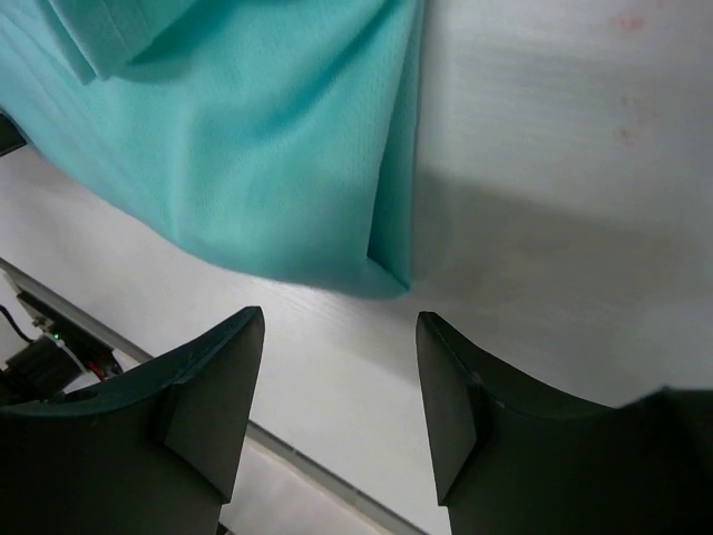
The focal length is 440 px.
Is it the point at (511, 36) or the point at (96, 283) that's closer to the camera? Tell me briefly.
Looks like the point at (511, 36).

Is it the point at (114, 299) or the point at (520, 287) that's closer to the camera? Tell me briefly.
Looks like the point at (520, 287).

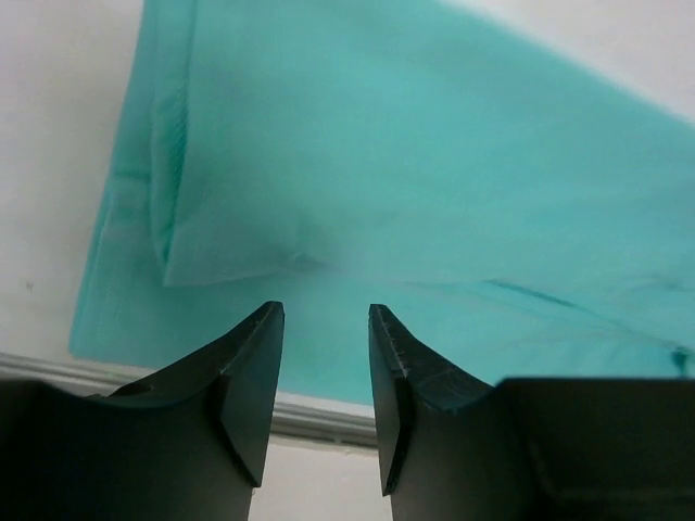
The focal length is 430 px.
Is it the point at (189, 203) or the point at (636, 227) that's closer to the camera? Tell me briefly.
Looks like the point at (189, 203).

Is it the point at (35, 283) or the point at (615, 262) that's closer to the camera? Tell me briefly.
Looks like the point at (35, 283).

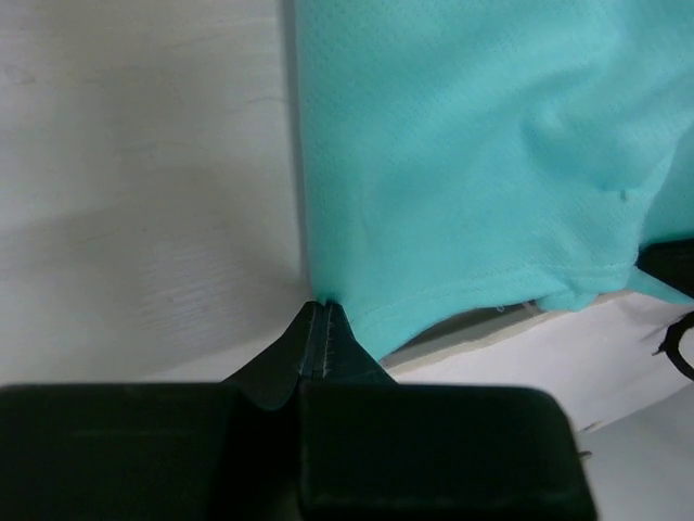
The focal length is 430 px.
Is it the point at (501, 365) or the point at (247, 330) that's closer to the camera? Tell me briefly.
Looks like the point at (247, 330).

Is it the point at (244, 238) or the point at (540, 340) that's closer to the camera? Tell me briefly.
Looks like the point at (244, 238).

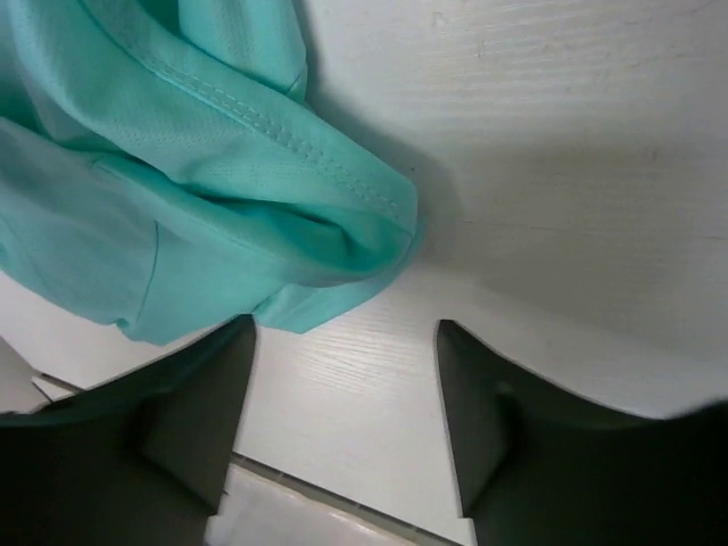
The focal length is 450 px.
Is it the point at (506, 110) or the point at (258, 481) that's closer to the camera? Tell me briefly.
Looks like the point at (506, 110).

